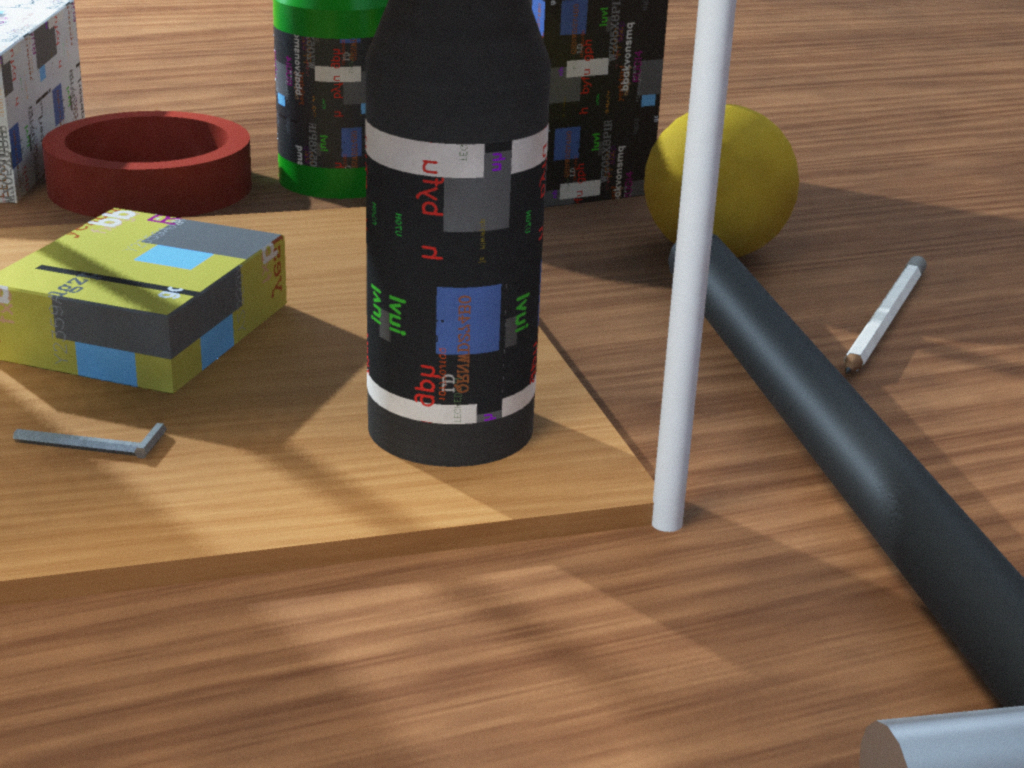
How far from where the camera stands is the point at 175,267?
51.4cm

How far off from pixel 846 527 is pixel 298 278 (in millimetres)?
250

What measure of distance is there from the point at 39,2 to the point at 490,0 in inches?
16.70

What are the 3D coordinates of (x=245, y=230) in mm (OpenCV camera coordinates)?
(-100, -58, 550)

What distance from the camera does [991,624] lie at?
0.363m

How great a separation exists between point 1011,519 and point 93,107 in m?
0.574

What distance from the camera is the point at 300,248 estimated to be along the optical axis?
0.616 m

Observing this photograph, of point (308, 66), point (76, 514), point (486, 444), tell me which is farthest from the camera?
point (308, 66)

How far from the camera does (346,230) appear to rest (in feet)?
2.092

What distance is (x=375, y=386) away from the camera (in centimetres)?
45.5

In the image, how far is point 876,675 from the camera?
378 millimetres

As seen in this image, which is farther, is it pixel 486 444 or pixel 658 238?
pixel 658 238

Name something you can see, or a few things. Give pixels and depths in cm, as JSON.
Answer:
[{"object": "ball", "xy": [743, 180], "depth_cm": 60.3}, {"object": "pencil", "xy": [884, 315], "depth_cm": 57.5}]

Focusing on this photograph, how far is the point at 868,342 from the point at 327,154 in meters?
0.277

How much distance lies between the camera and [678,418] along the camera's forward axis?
421mm

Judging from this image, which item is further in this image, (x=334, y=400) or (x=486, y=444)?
(x=334, y=400)

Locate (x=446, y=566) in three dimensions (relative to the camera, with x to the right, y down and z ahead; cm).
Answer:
(-1.9, 5.2, 41.6)

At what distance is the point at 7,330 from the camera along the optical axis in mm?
500
